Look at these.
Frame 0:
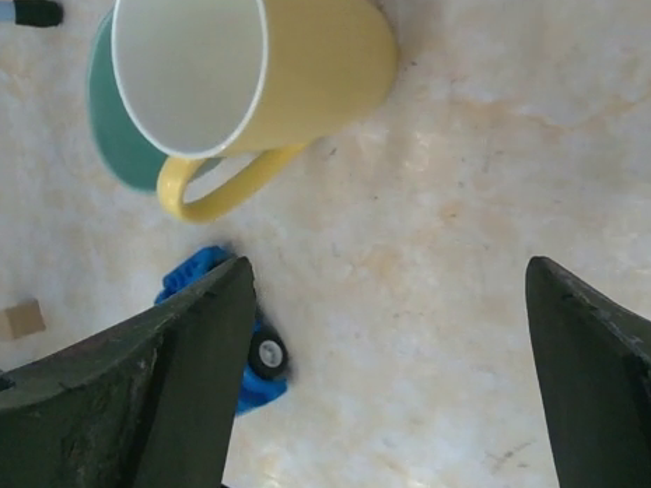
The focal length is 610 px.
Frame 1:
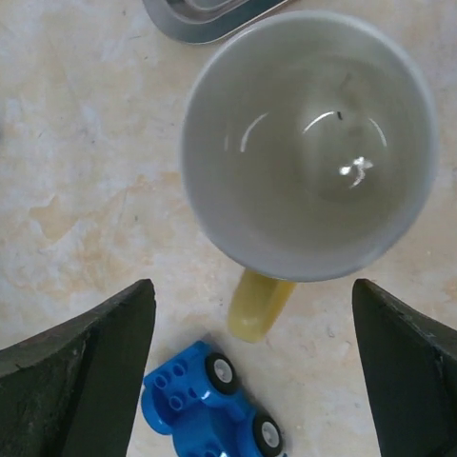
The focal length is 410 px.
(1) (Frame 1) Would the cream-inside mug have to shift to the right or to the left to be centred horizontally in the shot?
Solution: left
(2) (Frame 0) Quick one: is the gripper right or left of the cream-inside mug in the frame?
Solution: right
